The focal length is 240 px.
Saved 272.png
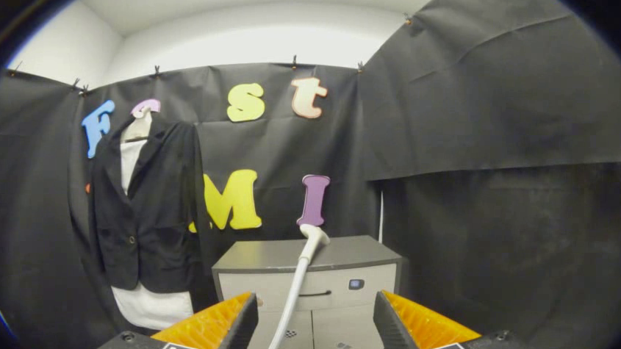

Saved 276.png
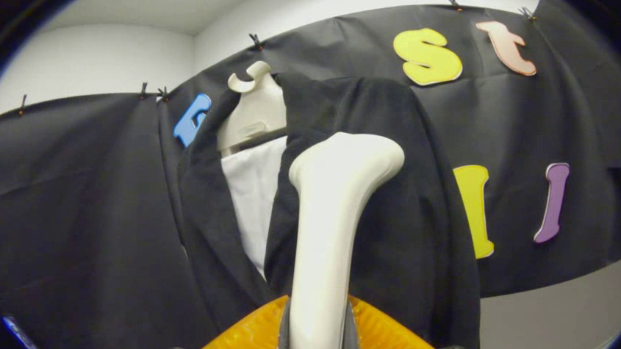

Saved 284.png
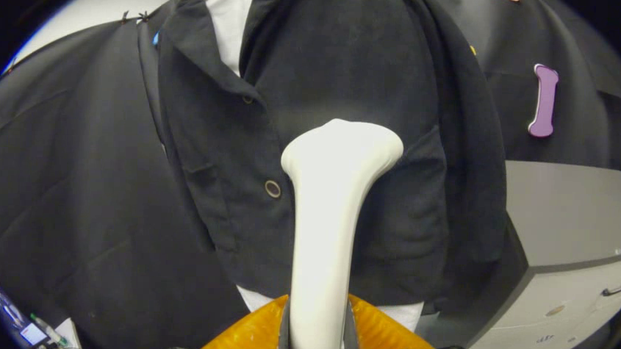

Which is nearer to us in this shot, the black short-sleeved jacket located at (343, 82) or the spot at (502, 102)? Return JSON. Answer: {"answer": "black short-sleeved jacket located at (343, 82)"}
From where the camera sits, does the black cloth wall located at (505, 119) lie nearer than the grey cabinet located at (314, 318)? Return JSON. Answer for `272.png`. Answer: {"answer": true}
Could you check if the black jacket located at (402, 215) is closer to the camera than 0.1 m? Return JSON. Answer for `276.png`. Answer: {"answer": false}
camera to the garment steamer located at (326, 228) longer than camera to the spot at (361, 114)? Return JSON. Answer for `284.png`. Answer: {"answer": false}
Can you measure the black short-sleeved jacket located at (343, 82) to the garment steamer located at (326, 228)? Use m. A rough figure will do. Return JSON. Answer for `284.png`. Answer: {"answer_m": 0.16}
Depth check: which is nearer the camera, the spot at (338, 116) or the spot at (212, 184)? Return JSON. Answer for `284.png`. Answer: {"answer": "spot at (338, 116)"}
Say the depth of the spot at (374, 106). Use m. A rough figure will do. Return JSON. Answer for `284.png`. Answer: {"answer_m": 0.20}
